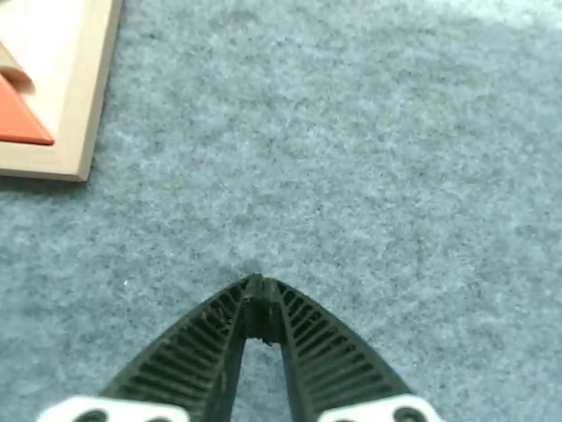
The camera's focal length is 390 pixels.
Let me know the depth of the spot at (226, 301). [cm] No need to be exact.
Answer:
11 cm
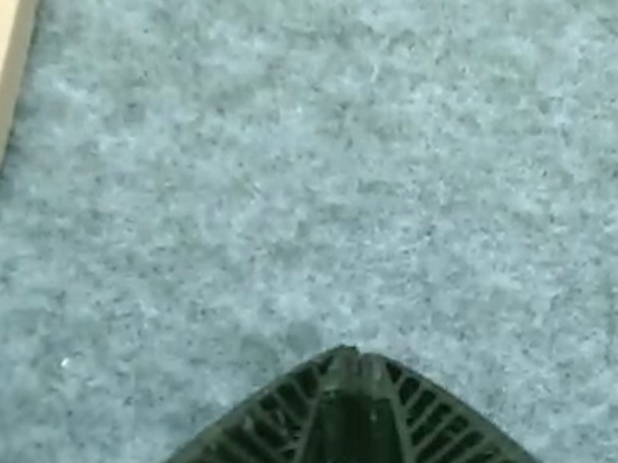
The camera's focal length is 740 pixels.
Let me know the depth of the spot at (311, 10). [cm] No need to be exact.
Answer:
16 cm
